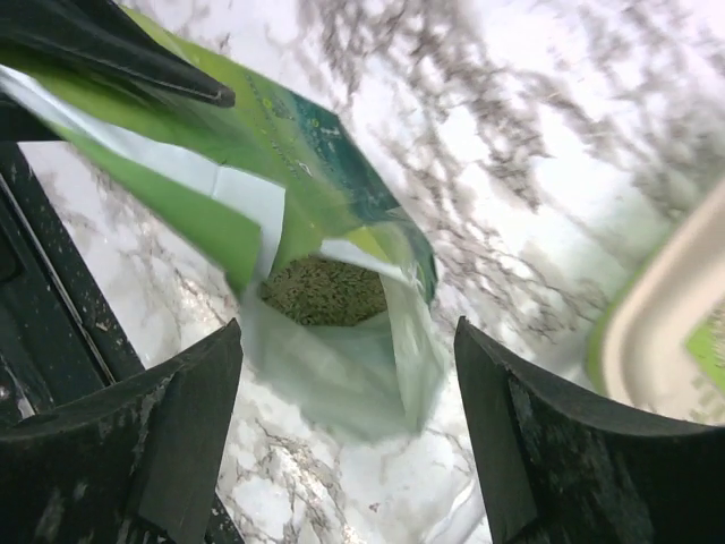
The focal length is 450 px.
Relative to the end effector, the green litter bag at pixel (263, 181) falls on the left.
